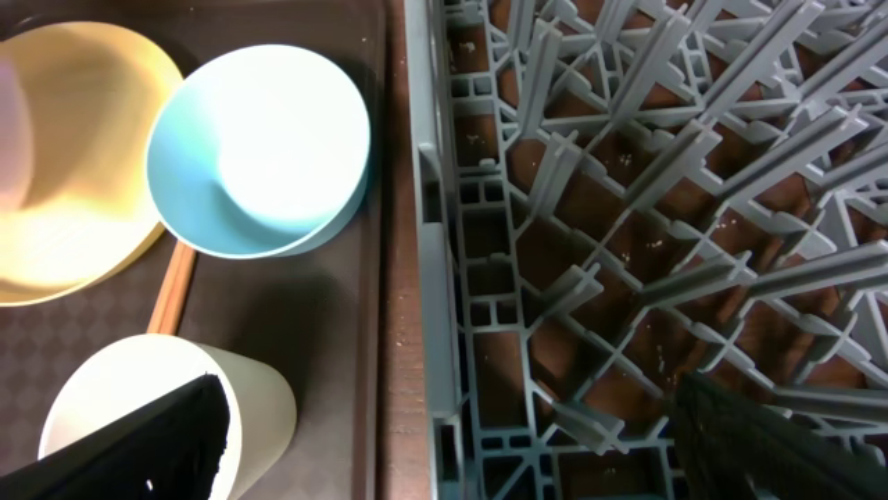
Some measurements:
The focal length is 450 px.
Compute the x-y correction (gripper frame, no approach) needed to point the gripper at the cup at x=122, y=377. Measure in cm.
12.4 to the left, 4.7 down
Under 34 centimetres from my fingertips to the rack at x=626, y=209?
yes
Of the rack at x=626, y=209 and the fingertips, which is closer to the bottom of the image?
the fingertips
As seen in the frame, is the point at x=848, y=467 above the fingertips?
no
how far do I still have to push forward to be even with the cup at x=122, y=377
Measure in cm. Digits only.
6.5
